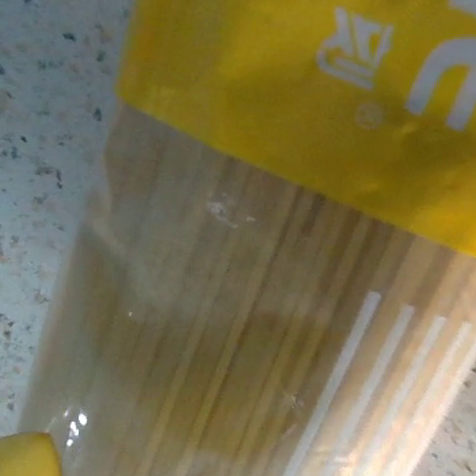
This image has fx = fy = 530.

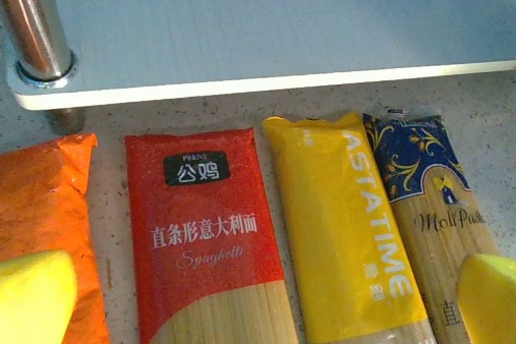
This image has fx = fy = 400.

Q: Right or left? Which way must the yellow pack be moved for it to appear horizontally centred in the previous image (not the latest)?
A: Left.
